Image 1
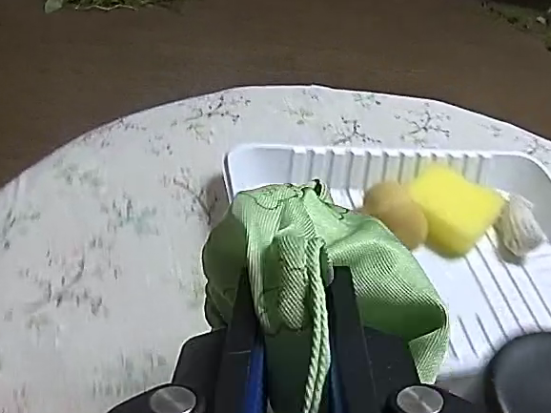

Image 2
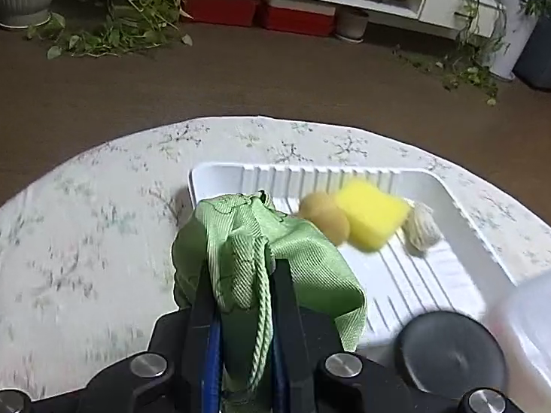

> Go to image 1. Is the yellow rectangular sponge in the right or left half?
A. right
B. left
A. right
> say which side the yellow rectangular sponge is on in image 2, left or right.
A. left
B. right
B. right
